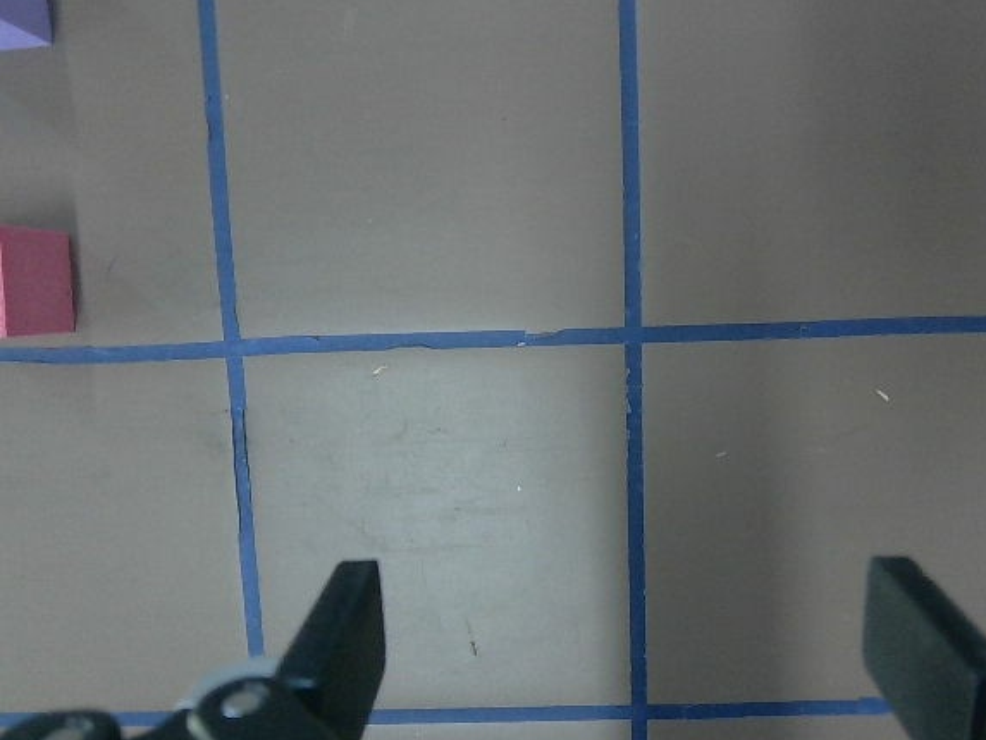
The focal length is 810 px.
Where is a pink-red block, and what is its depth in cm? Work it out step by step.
Position in the image: (36, 269)
Endpoints: (37, 231), (37, 333)
Size in the image = 333 − 231 = 102 px
True size ≈ 5.7 cm
Distance from the camera = focal length × true size / size in the image = 810 × 5.7 / 102 = 45.3 cm
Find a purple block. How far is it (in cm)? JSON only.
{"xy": [24, 7], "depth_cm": 44.1}
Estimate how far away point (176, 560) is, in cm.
50.4
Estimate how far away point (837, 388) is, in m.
0.48
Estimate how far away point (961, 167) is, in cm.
46.2
